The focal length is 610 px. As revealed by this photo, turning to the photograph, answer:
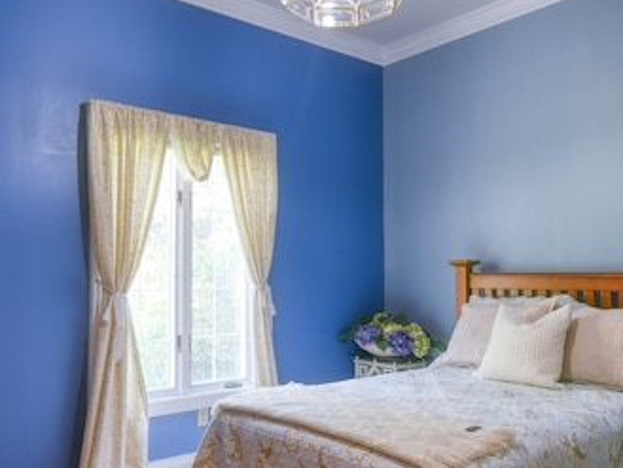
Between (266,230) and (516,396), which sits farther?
(266,230)

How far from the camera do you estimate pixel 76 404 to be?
330cm

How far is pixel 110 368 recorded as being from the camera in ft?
10.7

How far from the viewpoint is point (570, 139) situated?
368 centimetres

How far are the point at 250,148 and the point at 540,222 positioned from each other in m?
1.89

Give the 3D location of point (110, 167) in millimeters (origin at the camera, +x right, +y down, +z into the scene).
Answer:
(-1088, -351, 3424)

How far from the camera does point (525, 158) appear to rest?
391cm

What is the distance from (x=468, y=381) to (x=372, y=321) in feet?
5.26

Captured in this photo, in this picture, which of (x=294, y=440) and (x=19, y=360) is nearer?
(x=294, y=440)

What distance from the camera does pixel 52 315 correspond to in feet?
10.7

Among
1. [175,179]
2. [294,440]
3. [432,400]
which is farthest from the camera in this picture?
[175,179]

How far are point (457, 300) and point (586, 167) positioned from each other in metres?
1.14

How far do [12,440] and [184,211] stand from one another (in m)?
1.57

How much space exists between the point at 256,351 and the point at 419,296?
1356 millimetres

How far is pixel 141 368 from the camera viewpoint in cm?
339

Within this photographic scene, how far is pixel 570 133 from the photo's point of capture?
12.1 feet

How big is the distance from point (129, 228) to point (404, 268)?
2148 millimetres

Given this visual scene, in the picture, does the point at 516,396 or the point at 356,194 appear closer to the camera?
the point at 516,396

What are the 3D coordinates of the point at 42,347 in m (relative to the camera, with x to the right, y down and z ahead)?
(-1.40, 0.60, 3.22)

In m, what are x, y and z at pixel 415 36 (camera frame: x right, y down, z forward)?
(0.78, -1.44, 4.65)

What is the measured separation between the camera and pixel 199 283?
3.86m

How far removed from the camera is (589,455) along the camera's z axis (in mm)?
2090

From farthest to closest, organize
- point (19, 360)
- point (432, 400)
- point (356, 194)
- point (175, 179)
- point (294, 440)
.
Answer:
1. point (356, 194)
2. point (175, 179)
3. point (19, 360)
4. point (432, 400)
5. point (294, 440)
